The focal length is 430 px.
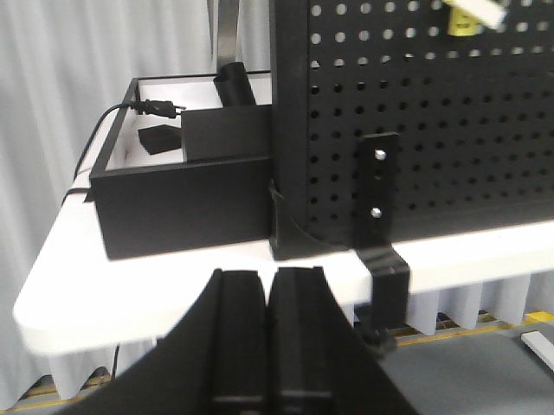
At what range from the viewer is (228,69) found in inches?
23.99

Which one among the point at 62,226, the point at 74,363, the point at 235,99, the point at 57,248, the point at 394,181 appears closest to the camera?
the point at 394,181

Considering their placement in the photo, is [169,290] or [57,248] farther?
[57,248]

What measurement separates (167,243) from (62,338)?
9.5cm

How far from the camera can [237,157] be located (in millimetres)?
321

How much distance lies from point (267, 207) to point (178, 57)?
0.721 meters

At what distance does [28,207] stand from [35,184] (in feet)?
0.187

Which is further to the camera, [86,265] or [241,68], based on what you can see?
[241,68]

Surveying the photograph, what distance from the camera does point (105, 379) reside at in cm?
124.8

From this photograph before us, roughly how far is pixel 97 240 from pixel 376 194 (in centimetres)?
23.0

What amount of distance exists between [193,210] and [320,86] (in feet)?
0.438

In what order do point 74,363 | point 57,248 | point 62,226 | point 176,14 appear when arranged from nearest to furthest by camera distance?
point 57,248, point 62,226, point 176,14, point 74,363

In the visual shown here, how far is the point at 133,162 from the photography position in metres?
0.479

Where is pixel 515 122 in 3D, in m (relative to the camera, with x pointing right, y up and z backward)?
(0.184, 0.049, -0.316)

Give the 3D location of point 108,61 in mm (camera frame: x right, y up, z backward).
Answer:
(-349, 281, -946)

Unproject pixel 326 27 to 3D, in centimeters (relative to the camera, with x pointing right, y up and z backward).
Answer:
(3.7, 10.0, -26.3)

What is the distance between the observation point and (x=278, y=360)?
7.7 centimetres

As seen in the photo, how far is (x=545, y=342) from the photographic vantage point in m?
1.335

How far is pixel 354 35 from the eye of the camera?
26.9 centimetres

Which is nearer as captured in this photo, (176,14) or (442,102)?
(442,102)

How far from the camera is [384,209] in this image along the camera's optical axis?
32.1 cm

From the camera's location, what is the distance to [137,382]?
66 millimetres

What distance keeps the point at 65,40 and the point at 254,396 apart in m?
1.003
